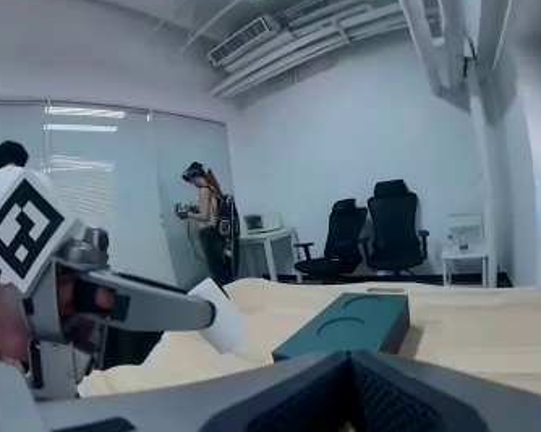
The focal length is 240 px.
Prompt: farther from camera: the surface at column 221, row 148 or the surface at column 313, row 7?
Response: The surface at column 221, row 148

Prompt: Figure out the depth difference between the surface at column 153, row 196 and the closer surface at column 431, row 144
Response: 0.84m

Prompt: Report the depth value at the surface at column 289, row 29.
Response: 2.40m

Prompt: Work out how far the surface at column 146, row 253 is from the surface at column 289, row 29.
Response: 2.85m

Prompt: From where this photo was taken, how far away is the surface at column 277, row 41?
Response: 2.47m

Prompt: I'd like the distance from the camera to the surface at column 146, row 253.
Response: 2.76m

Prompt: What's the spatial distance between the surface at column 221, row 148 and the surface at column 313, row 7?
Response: 2.12m

